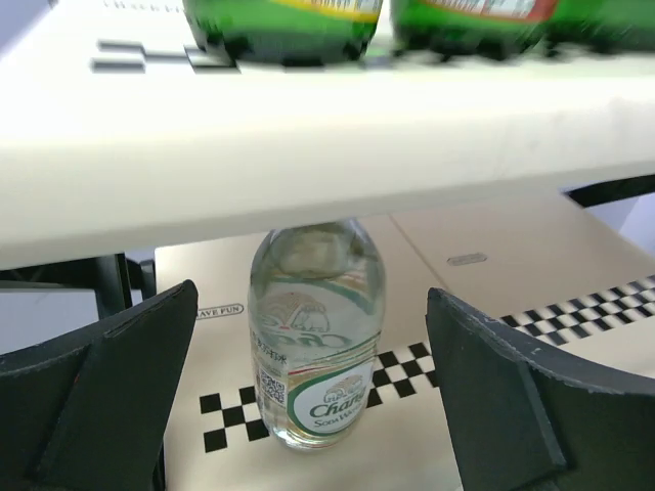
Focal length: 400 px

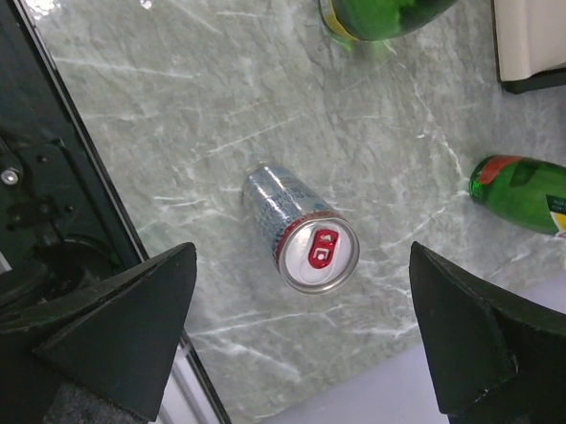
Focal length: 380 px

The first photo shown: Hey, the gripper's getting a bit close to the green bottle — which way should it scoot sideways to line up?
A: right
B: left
A
